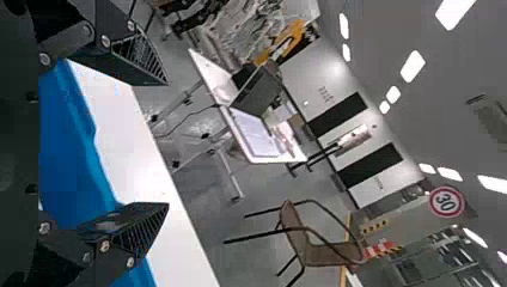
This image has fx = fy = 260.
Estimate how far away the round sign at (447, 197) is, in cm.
388.3
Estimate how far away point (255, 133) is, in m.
1.228
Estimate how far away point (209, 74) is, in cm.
119.5
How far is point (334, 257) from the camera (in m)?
1.671
